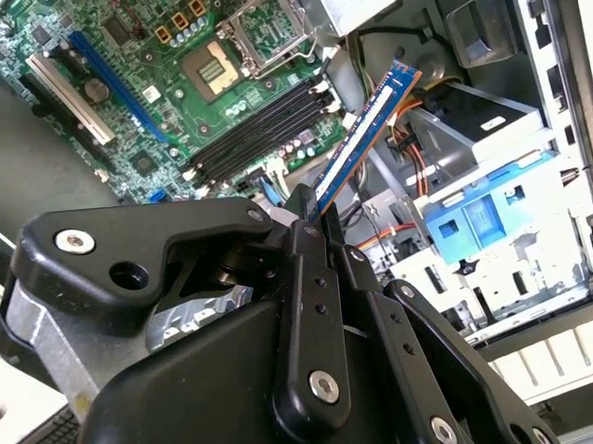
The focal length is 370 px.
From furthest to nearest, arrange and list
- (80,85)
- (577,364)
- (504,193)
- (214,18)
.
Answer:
(577,364), (80,85), (214,18), (504,193)

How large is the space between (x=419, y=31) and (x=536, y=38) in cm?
15.8

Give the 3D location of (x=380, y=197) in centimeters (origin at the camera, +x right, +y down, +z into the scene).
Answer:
(7.9, -2.2, 34.2)

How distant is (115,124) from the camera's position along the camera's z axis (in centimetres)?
34.5

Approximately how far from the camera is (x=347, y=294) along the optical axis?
108 mm

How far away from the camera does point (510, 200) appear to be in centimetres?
23.0

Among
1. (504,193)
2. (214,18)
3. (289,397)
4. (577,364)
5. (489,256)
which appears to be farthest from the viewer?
(577,364)

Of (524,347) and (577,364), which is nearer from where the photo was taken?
(524,347)

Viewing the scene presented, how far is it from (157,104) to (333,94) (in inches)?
6.40

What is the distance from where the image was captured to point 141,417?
5.3cm

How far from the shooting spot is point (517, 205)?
0.745ft

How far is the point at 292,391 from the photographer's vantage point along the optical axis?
0.06 m

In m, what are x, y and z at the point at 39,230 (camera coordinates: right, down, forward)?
(-0.048, 0.002, 0.068)

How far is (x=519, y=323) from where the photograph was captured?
0.911 ft

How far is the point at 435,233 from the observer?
23.4 centimetres

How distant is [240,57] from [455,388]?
0.31 meters

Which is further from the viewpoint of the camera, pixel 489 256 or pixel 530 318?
pixel 530 318

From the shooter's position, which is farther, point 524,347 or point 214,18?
point 214,18

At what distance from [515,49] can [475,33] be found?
0.079 ft

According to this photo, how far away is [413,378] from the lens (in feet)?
0.24

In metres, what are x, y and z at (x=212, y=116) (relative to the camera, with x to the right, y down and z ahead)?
(-0.078, -0.099, 0.345)

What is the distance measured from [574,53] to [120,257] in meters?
0.23
